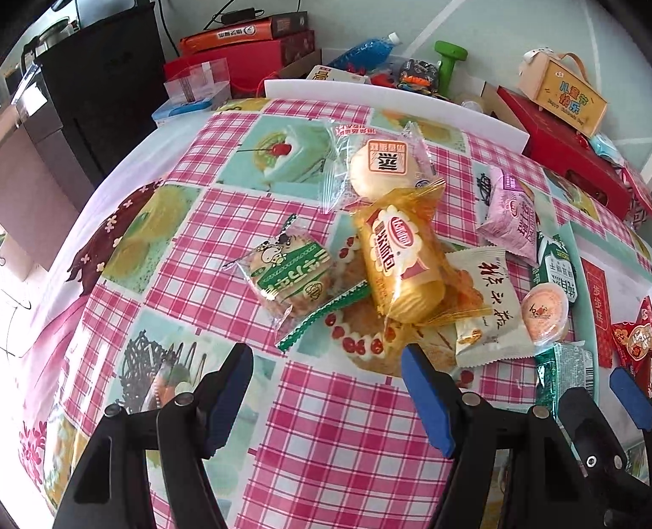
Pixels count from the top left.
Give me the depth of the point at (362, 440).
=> ~4.8 inches
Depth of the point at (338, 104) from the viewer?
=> ~11.2 inches
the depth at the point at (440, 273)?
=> ~5.1 inches
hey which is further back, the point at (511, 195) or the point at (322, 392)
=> the point at (511, 195)
